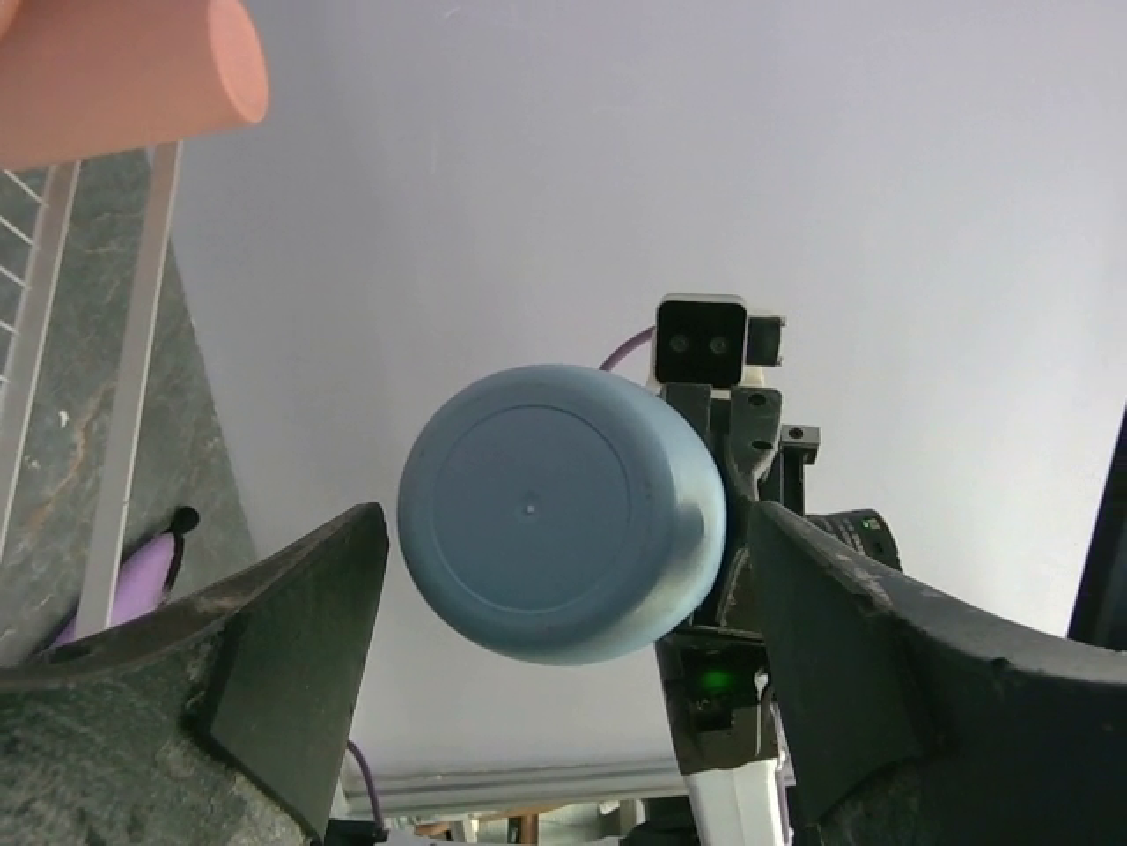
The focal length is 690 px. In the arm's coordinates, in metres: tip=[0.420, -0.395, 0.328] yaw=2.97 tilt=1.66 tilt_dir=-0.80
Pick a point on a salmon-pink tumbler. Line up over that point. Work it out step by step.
Salmon-pink tumbler: pixel (124, 73)
Where the gripper would land: left of the picture
Offset right in the picture: about -0.209 m (as if seen from straight overhead; perspective puts the point's pixel right of the landing spot)
Offset up in the picture: about 0.144 m
Picture right, in the arm's axes = (cos(yaw), sin(yaw)) = (cos(2.97), sin(2.97)) = (-0.985, 0.171)
Picture up, in the arm's axes = (-sin(yaw), cos(yaw)) = (-0.171, -0.985)
Move = offset right * picture right + offset up * picture up = -0.209 * (-0.985, 0.171) + 0.144 * (-0.171, -0.985) = (0.181, -0.178) m
Target = tip + move = (0.420, -0.395) + (0.181, -0.178) = (0.601, -0.573) m
Length of the move = sqrt(0.181^2 + (-0.178)^2) = 0.254 m
Lined up before the move (within 0.02 m)? 0.254 >= 0.02, so no
